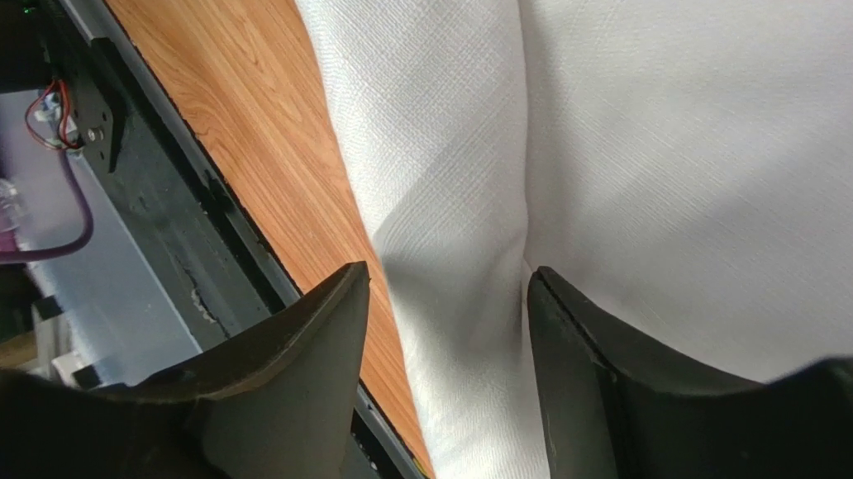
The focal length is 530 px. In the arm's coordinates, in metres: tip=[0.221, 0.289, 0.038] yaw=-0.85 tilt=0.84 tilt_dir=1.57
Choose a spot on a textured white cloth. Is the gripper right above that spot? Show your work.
Textured white cloth: at (655, 101)
Spot straight below the gripper: (445, 274)
Offset right in the picture ≈ 0.042 m
Offset up in the picture ≈ 0.048 m
Picture right, in the arm's axes = (cos(yaw), sin(yaw)) = (cos(-0.85), sin(-0.85)) = (0.660, -0.751)
Picture up, in the arm's axes = (-sin(yaw), cos(yaw)) = (0.751, 0.660)
Move = offset right · picture right + offset up · picture up = 0.042 · (0.660, -0.751) + 0.048 · (0.751, 0.660) = (0.064, 0.000) m
Goal = tip + move = (0.221, 0.289) + (0.064, 0.000) = (0.285, 0.289) m
Distance to move = √(0.064² + 0.000²) = 0.064 m
Lined up (within 0.02 m)? 0.064 ≥ 0.02, so no
